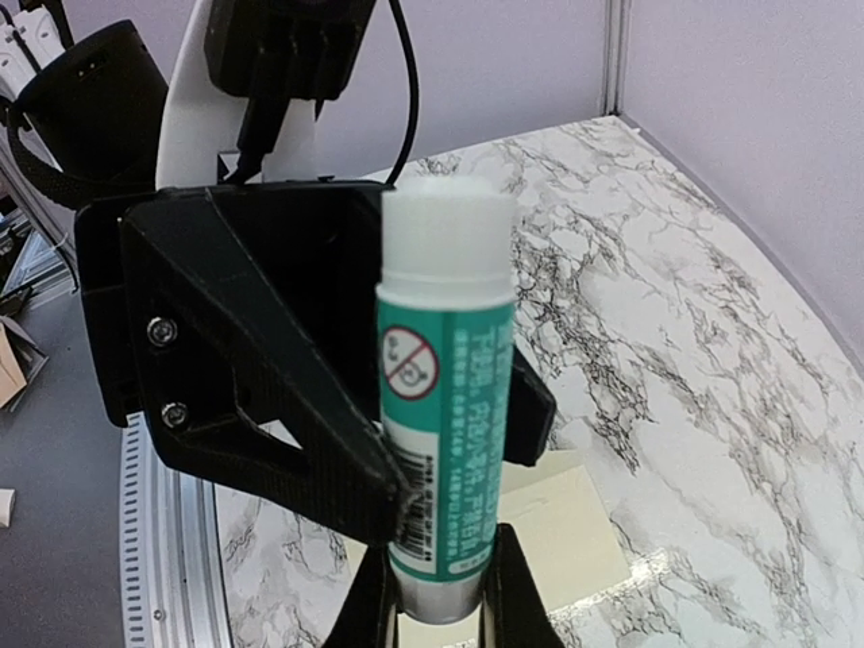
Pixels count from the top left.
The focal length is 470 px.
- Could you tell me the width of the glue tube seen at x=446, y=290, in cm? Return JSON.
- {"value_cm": 1.8}
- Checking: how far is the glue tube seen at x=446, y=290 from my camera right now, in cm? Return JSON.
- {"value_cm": 5.7}
